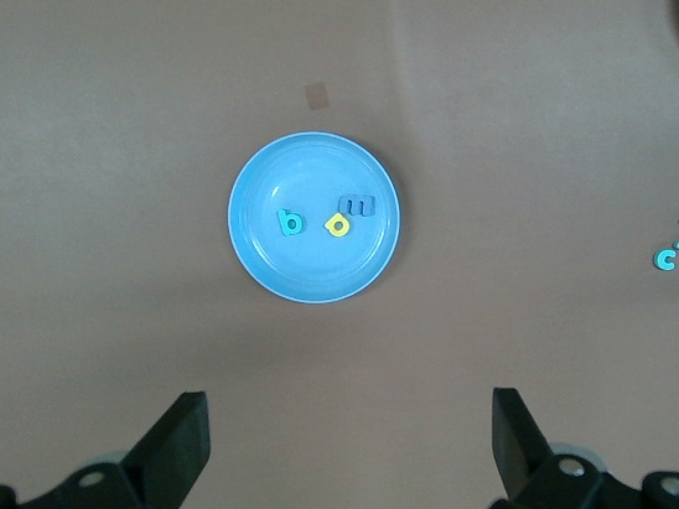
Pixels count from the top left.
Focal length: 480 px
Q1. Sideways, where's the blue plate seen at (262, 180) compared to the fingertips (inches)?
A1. 5.2 inches left.

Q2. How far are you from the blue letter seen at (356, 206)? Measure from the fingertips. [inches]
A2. 16.1 inches.

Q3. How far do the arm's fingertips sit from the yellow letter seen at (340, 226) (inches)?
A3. 16.1 inches.

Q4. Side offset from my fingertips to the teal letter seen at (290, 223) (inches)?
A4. 3.9 inches left.

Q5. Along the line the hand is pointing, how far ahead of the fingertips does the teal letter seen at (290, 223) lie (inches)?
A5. 16.1 inches.

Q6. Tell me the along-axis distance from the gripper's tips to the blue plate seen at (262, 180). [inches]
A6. 15.9 inches.

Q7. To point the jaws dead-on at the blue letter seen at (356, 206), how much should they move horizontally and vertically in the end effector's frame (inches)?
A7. 0.9 inches left and 1.6 inches up.

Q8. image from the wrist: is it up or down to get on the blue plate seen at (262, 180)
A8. Up.

